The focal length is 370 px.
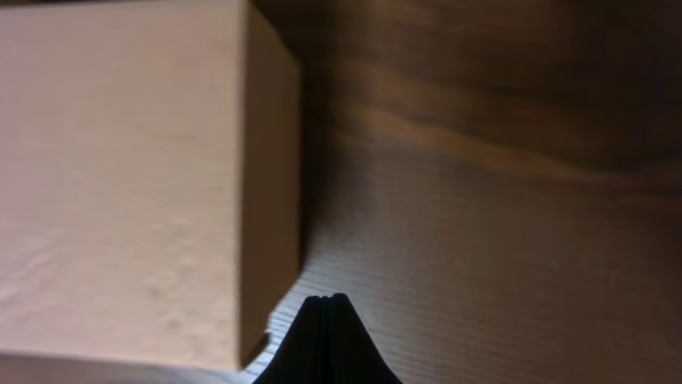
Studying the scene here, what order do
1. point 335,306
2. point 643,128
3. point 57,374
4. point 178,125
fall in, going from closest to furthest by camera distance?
point 335,306
point 178,125
point 643,128
point 57,374

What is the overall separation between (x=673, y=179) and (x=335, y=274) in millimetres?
201

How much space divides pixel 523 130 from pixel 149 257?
20.7 cm

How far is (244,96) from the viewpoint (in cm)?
13.8

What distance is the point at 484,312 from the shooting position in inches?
8.92

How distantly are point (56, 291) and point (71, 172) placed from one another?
47mm

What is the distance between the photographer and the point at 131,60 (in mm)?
137

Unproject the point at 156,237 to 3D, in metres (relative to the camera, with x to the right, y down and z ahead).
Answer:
(-0.068, 0.017, 0.135)

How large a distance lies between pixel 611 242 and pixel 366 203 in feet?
0.468

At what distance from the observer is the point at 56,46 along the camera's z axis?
0.141 m

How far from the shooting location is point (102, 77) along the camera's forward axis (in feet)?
0.452

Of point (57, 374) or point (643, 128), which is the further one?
point (57, 374)

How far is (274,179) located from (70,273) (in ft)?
0.300

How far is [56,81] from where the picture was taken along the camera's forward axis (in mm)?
140

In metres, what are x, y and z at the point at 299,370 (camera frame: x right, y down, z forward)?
(-0.006, 0.028, 0.058)

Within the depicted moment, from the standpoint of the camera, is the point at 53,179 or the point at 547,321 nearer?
the point at 53,179

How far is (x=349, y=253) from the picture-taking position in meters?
0.234

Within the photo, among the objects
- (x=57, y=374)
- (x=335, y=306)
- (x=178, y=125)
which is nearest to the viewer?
(x=335, y=306)

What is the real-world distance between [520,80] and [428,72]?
54mm

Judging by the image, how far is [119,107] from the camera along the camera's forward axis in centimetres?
13.6

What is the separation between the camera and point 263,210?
6.44 inches

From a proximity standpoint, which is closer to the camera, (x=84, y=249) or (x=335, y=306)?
(x=335, y=306)

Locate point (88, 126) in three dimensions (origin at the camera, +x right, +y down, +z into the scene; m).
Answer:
(-0.097, -0.025, 0.138)
